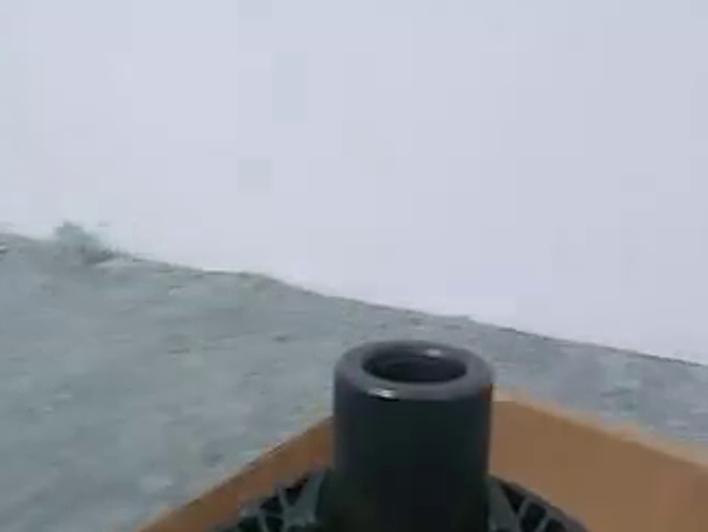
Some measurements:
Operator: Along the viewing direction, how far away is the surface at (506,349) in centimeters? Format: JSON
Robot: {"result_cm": 42.6}
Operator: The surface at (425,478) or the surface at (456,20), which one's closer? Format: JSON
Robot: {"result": "surface at (425,478)"}
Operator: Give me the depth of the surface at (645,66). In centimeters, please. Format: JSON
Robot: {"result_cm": 38.3}
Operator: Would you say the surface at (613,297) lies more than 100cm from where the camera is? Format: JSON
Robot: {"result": false}
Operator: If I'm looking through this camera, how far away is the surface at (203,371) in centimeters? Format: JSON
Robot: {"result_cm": 41.7}
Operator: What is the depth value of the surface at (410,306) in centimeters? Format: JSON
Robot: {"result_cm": 47.2}
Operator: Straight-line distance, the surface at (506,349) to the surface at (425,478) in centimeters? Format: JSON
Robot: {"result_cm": 32.7}
